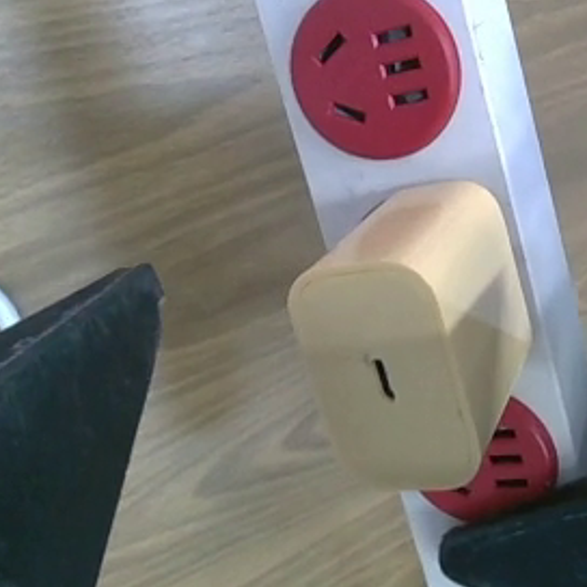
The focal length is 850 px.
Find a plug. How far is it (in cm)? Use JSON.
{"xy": [408, 316], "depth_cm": 13.5}
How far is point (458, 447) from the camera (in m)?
0.140
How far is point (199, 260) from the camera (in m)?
0.293
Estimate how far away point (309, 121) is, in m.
0.171
